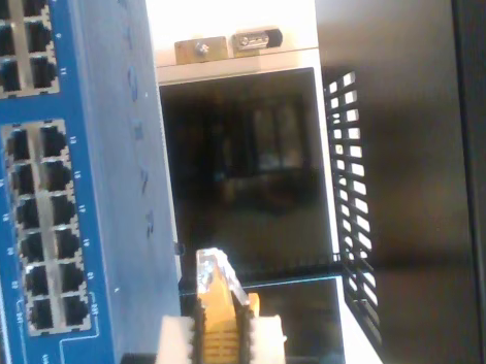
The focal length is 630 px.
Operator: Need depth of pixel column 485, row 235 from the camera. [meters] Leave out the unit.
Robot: 0.276
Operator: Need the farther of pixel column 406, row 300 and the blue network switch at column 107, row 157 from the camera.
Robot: pixel column 406, row 300
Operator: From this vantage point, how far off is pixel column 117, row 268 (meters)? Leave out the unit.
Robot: 0.282
